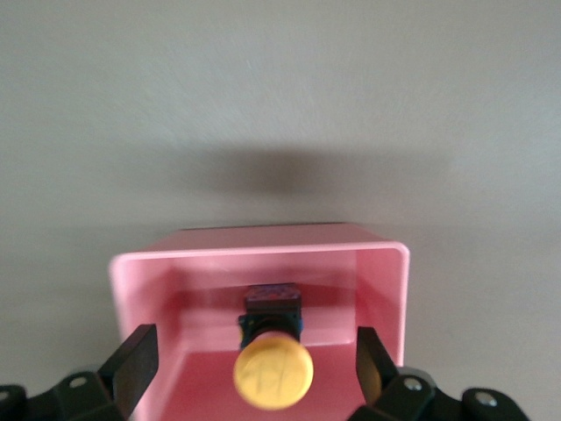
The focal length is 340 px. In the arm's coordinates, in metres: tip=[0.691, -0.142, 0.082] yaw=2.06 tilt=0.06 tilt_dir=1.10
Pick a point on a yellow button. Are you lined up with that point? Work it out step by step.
Yellow button: at (273, 371)
Spot straight below the gripper: (262, 275)
Offset right in the image: about 0.006 m
Offset up in the image: about -0.017 m
Image right, in the arm's axes = (cos(yaw), sin(yaw)) = (cos(2.06), sin(2.06)) = (-0.470, 0.883)
Image up, in the arm's axes = (-sin(yaw), cos(yaw)) = (-0.883, -0.470)
Move = offset right * image right + offset up * image up = 0.006 * (-0.470, 0.883) + (-0.017) * (-0.883, -0.470) = (0.012, 0.013) m
Target = tip + move = (0.691, -0.142) + (0.012, 0.013) = (0.703, -0.129) m
Length of the move = sqrt(0.012^2 + 0.013^2) = 0.018 m
Lined up (within 0.02 m)? 0.018 < 0.02, so yes
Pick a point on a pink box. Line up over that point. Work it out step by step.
Pink box: at (264, 250)
Spot straight below the gripper: (262, 275)
Offset right in the image: about 0.002 m
Offset up in the image: about 0.038 m
Image right, in the arm's axes = (cos(yaw), sin(yaw)) = (cos(2.06), sin(2.06)) = (-0.470, 0.883)
Image up, in the arm's axes = (-sin(yaw), cos(yaw)) = (-0.883, -0.470)
Move = offset right * image right + offset up * image up = 0.002 * (-0.470, 0.883) + 0.038 * (-0.883, -0.470) = (-0.034, -0.016) m
Target = tip + move = (0.691, -0.142) + (-0.034, -0.016) = (0.657, -0.158) m
Length of the move = sqrt((-0.034)^2 + (-0.016)^2) = 0.038 m
Lined up already (within 0.02 m)? 0.038 >= 0.02, so no
